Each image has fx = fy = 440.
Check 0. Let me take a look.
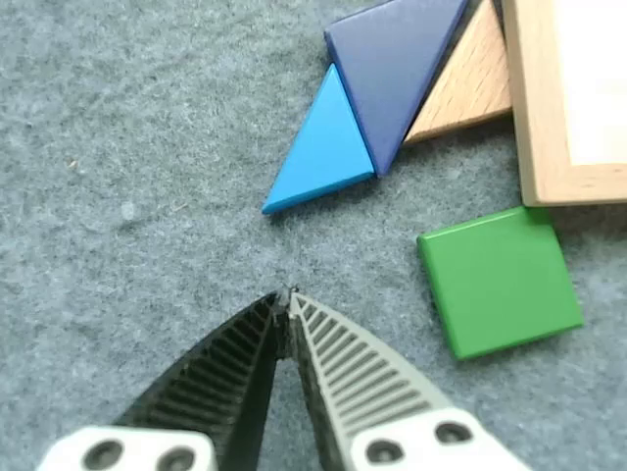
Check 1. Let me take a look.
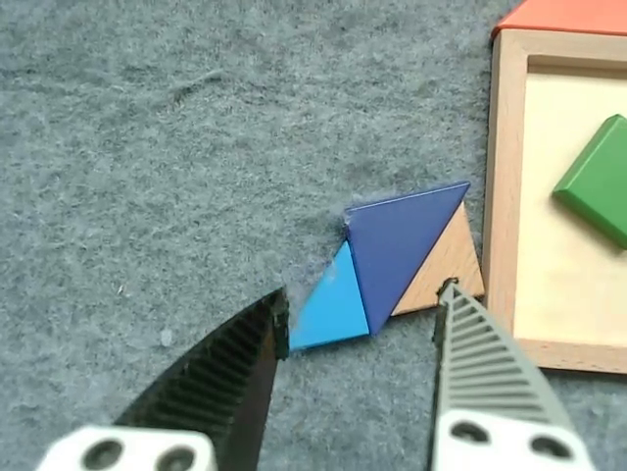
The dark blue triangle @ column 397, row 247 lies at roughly 6in from the camera.
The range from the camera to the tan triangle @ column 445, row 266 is 6in.
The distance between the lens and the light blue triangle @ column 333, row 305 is 6in.
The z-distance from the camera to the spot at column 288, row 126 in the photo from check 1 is 7in.
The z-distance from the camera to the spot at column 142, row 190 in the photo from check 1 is 7in.
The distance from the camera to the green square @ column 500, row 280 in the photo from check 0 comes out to 5in.
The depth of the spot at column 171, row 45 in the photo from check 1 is 7in.
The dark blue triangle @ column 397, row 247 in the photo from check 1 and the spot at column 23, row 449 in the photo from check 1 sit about 6in from each other.
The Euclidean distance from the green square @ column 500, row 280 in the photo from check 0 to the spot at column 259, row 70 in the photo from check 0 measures 4in.
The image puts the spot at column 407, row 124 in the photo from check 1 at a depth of 7in.
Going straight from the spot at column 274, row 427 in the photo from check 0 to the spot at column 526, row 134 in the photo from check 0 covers 4in.
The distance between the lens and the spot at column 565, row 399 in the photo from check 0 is 5in.
